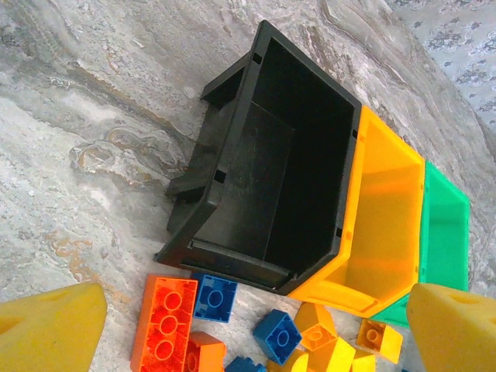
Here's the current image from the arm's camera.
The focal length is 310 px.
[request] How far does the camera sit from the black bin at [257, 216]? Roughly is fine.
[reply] 287 millimeters
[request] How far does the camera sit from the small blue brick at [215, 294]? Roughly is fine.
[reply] 238 millimeters
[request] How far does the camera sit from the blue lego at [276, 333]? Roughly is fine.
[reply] 263 millimeters
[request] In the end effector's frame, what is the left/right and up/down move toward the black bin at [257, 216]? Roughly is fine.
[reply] 2 millimeters right, 78 millimeters down
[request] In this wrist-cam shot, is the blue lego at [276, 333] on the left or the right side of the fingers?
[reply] right
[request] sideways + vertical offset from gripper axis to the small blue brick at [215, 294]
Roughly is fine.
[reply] 31 millimeters left, 107 millimeters down
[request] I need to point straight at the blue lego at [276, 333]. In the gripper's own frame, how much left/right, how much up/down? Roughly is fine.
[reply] 19 millimeters right, 157 millimeters down
